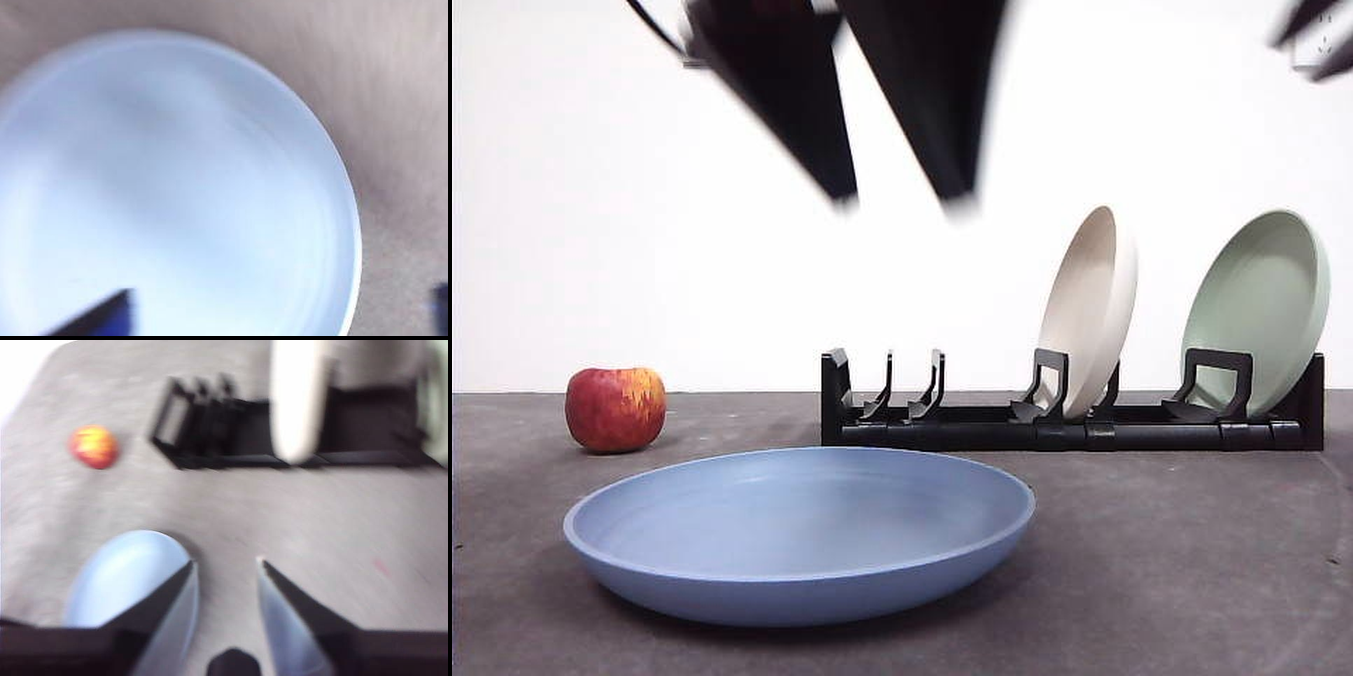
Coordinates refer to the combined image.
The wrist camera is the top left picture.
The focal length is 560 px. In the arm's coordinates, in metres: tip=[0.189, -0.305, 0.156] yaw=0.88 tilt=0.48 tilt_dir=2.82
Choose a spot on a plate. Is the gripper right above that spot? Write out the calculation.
Plate: at (153, 240)
Spot straight below the gripper: (340, 281)
Gap right in the picture: about -0.092 m
Gap up in the picture: about 0.019 m
Picture right, in the arm's axes = (cos(yaw), sin(yaw)) = (cos(0.88), sin(0.88)) = (0.637, 0.771)
Picture up, in the arm's axes = (-sin(yaw), cos(yaw)) = (-0.771, 0.637)
Move = gap right * picture right + gap up * picture up = -0.092 * (0.637, 0.771) + 0.019 * (-0.771, 0.637) = (-0.073, -0.059) m
Goal = tip + move = (0.189, -0.305) + (-0.073, -0.059) = (0.116, -0.364) m
Length of the move = sqrt((-0.073)^2 + (-0.059)^2) = 0.094 m
Lined up (within 0.02 m)? 0.094 >= 0.02, so no
